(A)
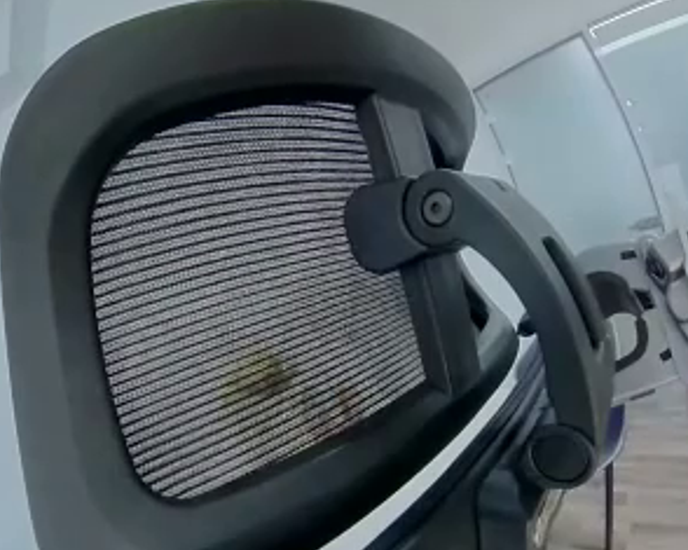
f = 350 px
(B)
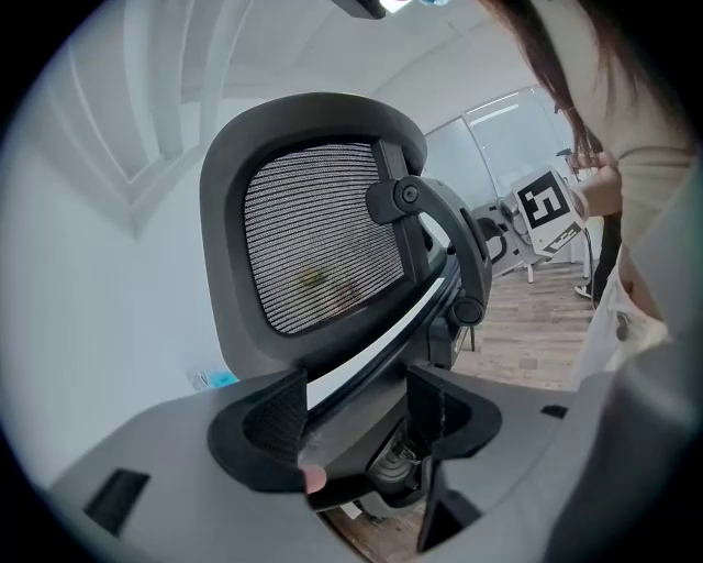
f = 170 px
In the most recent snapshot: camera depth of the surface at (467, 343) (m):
1.26
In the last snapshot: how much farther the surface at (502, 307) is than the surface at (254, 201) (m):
1.26
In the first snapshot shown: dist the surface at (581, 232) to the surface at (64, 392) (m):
3.05
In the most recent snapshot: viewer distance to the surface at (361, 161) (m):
0.11
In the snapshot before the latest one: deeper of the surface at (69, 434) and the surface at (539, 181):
surface at (539, 181)
